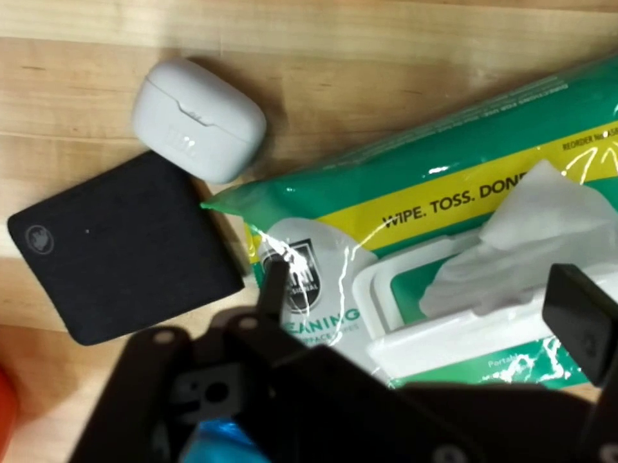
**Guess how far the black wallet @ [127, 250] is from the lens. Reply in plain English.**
The distance from the camera to the black wallet @ [127, 250] is 0.27 m.

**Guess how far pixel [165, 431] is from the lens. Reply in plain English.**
The distance from the camera to pixel [165, 431] is 0.09 m.

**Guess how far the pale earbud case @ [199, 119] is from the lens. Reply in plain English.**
The distance from the camera to the pale earbud case @ [199, 119] is 0.23 m.

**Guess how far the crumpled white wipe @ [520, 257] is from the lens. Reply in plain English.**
The distance from the camera to the crumpled white wipe @ [520, 257] is 0.18 m.

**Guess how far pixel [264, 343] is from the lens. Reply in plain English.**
The distance from the camera to pixel [264, 343] is 0.11 m.

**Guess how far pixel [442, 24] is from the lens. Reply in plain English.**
The distance from the camera to pixel [442, 24] is 0.22 m.

